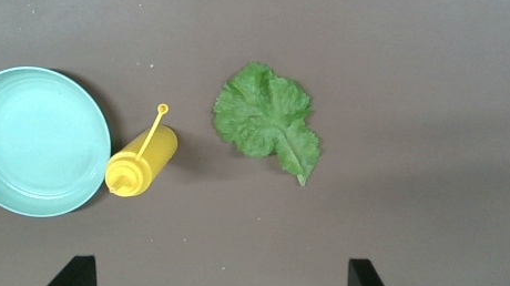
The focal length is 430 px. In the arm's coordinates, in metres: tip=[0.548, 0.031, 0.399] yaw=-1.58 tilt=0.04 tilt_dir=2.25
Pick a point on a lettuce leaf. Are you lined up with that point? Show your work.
Lettuce leaf: at (263, 108)
Going straight down, the gripper lands at: (251, 117)
Gap right in the picture ~ 0.015 m
Gap up in the picture ~ 0.011 m
Picture right, in the arm's axes = (cos(yaw), sin(yaw)) = (cos(-1.58), sin(-1.58)) = (-0.009, -1.000)
Picture up, in the arm's axes = (-sin(yaw), cos(yaw)) = (1.000, -0.009)
Move = gap right * picture right + gap up * picture up = 0.015 * (-0.009, -1.000) + 0.011 * (1.000, -0.009) = (0.011, -0.015) m
Target = tip + move = (0.548, 0.031) + (0.011, -0.015) = (0.559, 0.016) m
Distance to move = sqrt(0.011**2 + (-0.015)**2) = 0.019 m
Lined up (within 0.02 m)? 0.019 < 0.02, so yes
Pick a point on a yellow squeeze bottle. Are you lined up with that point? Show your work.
Yellow squeeze bottle: at (134, 166)
Going straight down, the gripper lands at: (251, 117)
Gap right in the picture ~ -0.110 m
Gap up in the picture ~ -0.027 m
Picture right, in the arm's axes = (cos(yaw), sin(yaw)) = (cos(-1.58), sin(-1.58)) = (-0.009, -1.000)
Picture up, in the arm's axes = (-sin(yaw), cos(yaw)) = (1.000, -0.009)
Move = gap right * picture right + gap up * picture up = -0.110 * (-0.009, -1.000) + (-0.027) * (1.000, -0.009) = (-0.026, 0.110) m
Target = tip + move = (0.548, 0.031) + (-0.026, 0.110) = (0.522, 0.141) m
Distance to move = sqrt((-0.026)**2 + 0.110**2) = 0.113 m
Lined up (within 0.02 m)? 0.113 >= 0.02, so no
